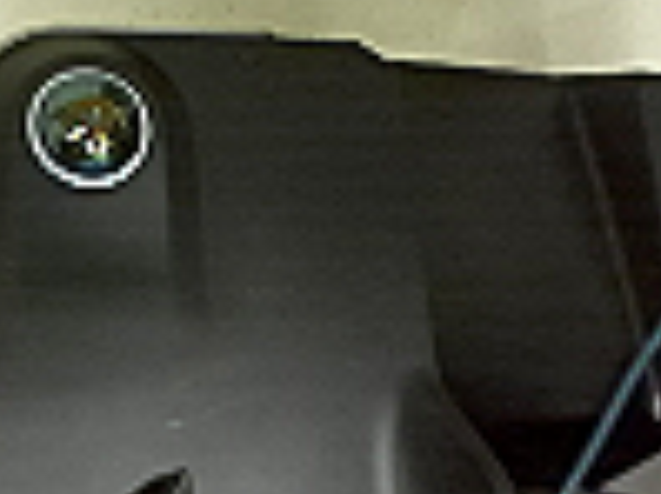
> camera to the spot at pixel (604, 3) distance pls
Give it in inches.
roughly 32.8 inches
> What's the distance to the spot at pixel (250, 257) from the camera position (inches)?
roughly 11.6 inches
> Depth of the spot at pixel (50, 423) from the viewer (inches)?
roughly 10.1 inches
> From this vantage point, how far off is the spot at pixel (270, 290) (inches)?
roughly 11.7 inches
> Estimate depth: the spot at pixel (410, 383). Give it in inches.
roughly 12.4 inches
